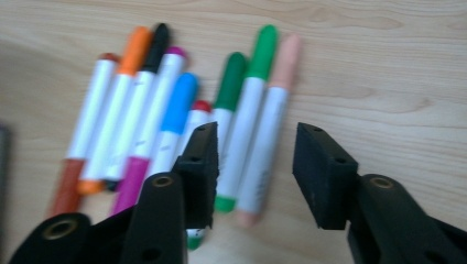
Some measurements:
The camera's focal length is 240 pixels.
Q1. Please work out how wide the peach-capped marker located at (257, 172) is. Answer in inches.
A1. 0.6

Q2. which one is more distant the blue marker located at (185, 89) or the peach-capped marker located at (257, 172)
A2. blue marker

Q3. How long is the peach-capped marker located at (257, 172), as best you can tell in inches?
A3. 5.2

